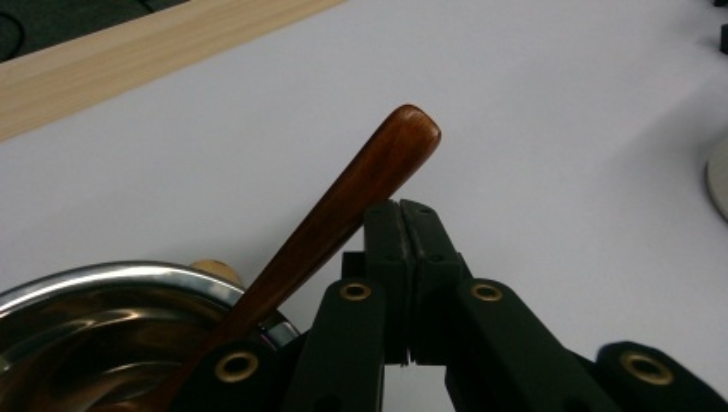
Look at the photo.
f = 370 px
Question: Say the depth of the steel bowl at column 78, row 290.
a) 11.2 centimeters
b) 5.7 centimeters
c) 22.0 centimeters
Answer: a

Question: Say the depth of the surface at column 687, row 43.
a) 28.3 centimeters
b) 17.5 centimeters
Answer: a

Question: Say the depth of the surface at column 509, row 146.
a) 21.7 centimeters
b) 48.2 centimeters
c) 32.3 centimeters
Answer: a

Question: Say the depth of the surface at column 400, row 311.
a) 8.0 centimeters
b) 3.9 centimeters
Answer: a

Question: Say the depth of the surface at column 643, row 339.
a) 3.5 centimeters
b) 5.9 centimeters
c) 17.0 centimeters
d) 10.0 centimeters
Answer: c

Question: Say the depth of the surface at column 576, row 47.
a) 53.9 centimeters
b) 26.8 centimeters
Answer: b

